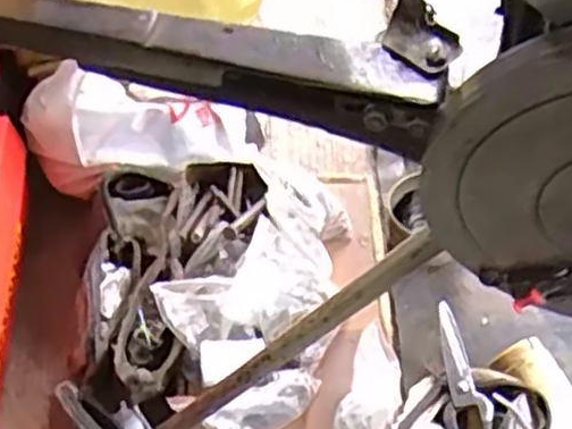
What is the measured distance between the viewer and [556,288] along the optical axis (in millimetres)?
344

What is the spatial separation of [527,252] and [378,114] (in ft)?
0.284

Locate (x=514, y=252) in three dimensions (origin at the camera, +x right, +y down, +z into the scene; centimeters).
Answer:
(9.7, 1.6, 34.2)

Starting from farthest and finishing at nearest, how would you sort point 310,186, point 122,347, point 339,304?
point 310,186, point 122,347, point 339,304

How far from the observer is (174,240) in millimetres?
648

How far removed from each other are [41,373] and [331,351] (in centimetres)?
26.2

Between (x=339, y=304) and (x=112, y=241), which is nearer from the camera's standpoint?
(x=339, y=304)

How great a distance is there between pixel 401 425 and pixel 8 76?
500 millimetres

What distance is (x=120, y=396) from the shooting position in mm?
616

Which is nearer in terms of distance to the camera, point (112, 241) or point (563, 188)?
point (563, 188)

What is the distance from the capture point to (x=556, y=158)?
286mm

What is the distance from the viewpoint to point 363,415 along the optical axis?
606 millimetres

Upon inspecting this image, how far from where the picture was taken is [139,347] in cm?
64.1

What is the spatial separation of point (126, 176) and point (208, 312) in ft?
0.538

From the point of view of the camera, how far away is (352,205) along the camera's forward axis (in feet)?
2.389

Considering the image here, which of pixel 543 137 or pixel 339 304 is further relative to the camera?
pixel 339 304

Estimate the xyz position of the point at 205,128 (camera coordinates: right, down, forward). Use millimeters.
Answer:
(-73, -78, 745)

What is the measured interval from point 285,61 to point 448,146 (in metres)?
0.079

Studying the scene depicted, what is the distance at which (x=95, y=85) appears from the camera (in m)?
0.688

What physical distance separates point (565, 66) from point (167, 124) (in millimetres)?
520

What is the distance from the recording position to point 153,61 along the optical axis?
347mm

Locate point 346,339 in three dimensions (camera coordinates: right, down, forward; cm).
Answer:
(5.0, 10.4, 66.7)

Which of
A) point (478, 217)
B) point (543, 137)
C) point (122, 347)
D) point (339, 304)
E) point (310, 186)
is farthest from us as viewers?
point (310, 186)
